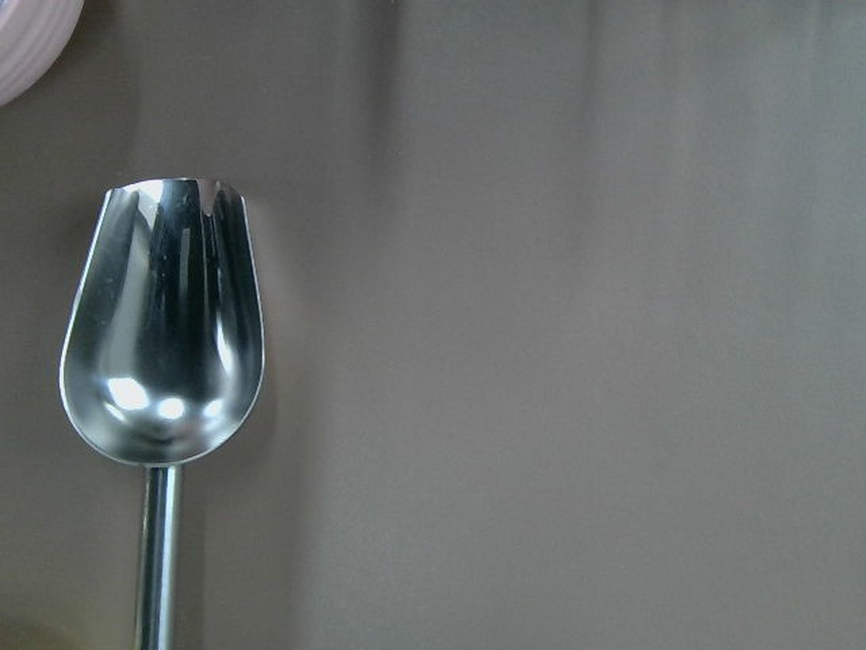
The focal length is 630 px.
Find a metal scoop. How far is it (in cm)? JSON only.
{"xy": [164, 348], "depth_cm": 31.6}
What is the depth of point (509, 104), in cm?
34.5
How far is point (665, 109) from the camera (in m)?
0.348
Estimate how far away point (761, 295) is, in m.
0.356
